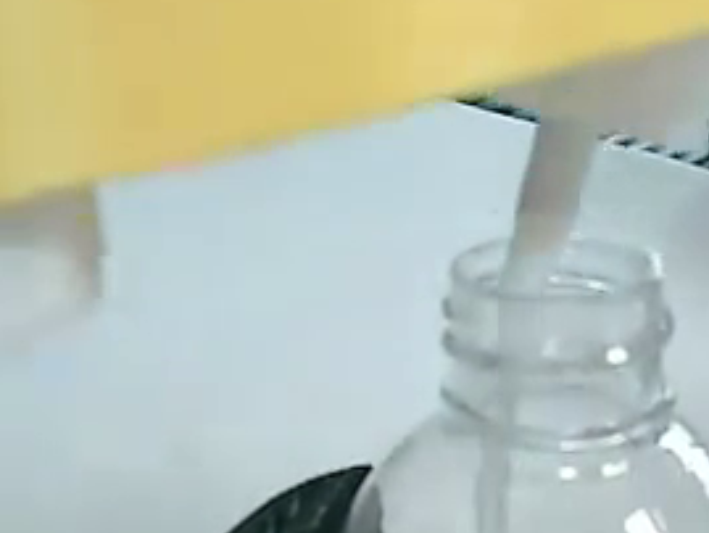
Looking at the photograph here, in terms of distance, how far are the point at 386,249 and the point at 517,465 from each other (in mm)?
528

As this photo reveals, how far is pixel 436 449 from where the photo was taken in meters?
0.114

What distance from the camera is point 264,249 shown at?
647 millimetres

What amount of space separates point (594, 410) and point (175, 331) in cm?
48.3

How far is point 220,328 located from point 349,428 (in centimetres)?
11.1

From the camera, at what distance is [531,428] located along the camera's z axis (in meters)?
0.107

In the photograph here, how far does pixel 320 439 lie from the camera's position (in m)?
0.485

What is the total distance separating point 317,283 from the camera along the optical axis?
1.993 feet

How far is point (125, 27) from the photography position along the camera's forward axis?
0.070 meters

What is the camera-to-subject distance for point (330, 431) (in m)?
0.491

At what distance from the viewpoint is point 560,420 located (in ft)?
0.349

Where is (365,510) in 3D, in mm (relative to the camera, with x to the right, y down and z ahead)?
(1, 24, 118)

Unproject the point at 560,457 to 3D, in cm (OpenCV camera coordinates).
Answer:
(1.9, 1.7, 10.7)

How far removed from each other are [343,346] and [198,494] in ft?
0.386

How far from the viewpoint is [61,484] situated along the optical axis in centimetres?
47.6

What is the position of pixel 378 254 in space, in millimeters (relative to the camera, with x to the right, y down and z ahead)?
(12, -6, 629)

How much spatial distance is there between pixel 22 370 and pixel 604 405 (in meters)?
0.483
